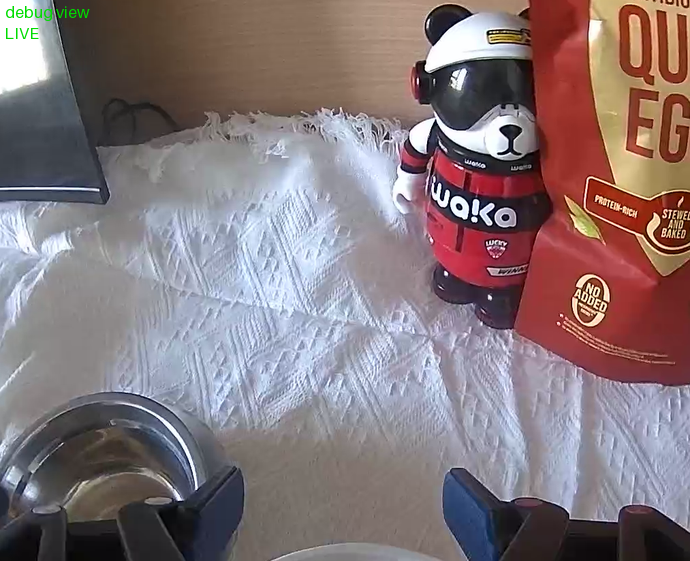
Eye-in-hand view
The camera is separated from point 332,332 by 41 cm.
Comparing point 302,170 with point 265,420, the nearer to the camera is point 265,420.
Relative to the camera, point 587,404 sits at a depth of 34 cm.
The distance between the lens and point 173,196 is 48 cm.
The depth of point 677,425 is 31 cm.
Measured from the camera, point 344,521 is 30 cm away.
